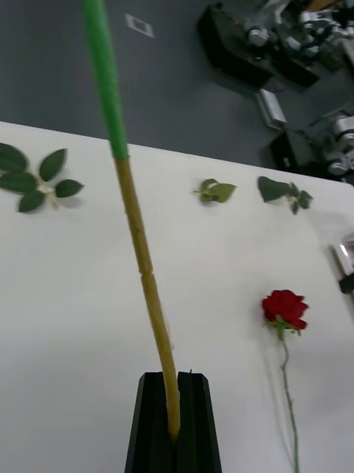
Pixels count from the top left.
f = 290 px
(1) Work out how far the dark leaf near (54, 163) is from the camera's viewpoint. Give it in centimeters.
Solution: Approximately 44.1 cm.
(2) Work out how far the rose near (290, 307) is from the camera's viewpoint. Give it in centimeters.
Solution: Approximately 55.2 cm.
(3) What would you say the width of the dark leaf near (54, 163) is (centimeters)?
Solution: Approximately 2.9 cm.
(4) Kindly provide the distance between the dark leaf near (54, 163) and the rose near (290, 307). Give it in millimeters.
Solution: Approximately 488 mm.
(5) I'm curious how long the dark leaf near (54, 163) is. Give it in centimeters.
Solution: Approximately 5.7 cm.
